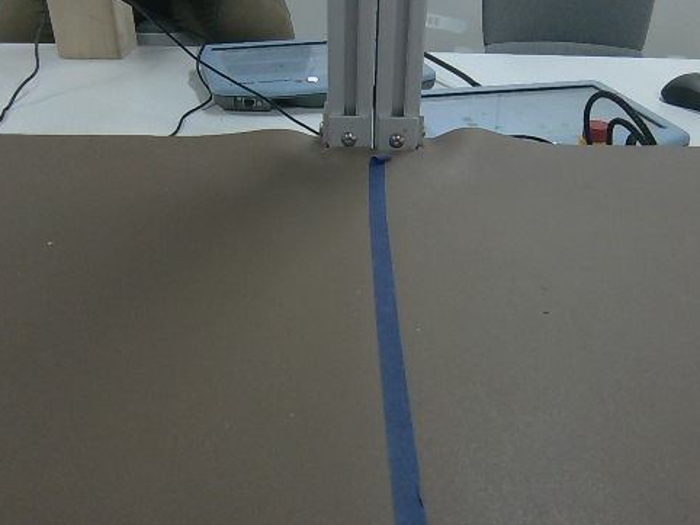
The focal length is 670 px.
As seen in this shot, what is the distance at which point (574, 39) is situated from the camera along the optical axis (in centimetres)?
171.7

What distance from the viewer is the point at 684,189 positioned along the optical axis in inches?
17.13

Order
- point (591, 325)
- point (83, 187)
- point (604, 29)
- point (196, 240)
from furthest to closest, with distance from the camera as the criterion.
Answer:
1. point (604, 29)
2. point (83, 187)
3. point (196, 240)
4. point (591, 325)

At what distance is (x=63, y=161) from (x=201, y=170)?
0.300 ft

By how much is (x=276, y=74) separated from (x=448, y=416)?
0.736 m

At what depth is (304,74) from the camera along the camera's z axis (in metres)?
0.911

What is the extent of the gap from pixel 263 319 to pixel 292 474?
0.302ft

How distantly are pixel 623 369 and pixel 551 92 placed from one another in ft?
2.177

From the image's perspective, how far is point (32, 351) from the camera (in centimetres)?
28.8

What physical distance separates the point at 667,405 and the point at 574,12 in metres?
1.644

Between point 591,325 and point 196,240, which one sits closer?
point 591,325

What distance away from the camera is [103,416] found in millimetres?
256

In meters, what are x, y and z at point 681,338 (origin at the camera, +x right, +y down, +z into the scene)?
(0.152, 0.035, 0.299)

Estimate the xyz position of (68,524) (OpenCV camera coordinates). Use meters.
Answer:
(-0.088, 0.083, 0.216)

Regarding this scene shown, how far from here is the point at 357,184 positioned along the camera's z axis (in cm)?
43.0

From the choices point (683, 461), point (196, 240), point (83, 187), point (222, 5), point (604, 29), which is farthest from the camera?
point (604, 29)

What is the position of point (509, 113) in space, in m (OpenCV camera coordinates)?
(0.189, -0.177, 0.796)

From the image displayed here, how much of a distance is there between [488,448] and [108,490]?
0.433 feet

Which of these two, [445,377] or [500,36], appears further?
[500,36]

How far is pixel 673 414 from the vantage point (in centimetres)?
25.8

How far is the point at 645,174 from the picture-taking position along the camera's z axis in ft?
1.490

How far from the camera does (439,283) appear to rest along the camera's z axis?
0.337 metres

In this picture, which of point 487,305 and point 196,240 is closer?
point 487,305
